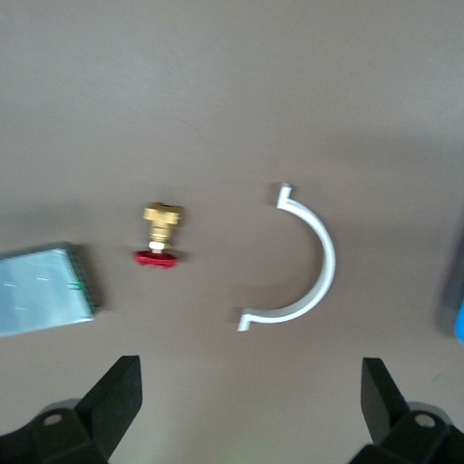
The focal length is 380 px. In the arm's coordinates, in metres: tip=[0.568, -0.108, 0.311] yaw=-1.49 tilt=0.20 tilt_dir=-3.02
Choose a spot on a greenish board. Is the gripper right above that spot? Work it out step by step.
Greenish board: at (30, 291)
Spot straight below the gripper: (263, 214)
Gap right in the picture ≈ -0.286 m
Gap up in the picture ≈ -0.081 m
Picture right, in the arm's axes = (cos(yaw), sin(yaw)) = (cos(-1.49), sin(-1.49)) = (0.081, -0.997)
Picture up, in the arm's axes = (-sin(yaw), cos(yaw)) = (0.997, 0.081)
Move = gap right × picture right + gap up × picture up = -0.286 × (0.081, -0.997) + (-0.081) × (0.997, 0.081) = (-0.104, 0.279) m
Target = tip + move = (0.568, -0.108) + (-0.104, 0.279) = (0.464, 0.171) m
Distance to move = √((-0.104)² + 0.279²) = 0.298 m
Lined up (within 0.02 m)? 0.298 ≥ 0.02, so no
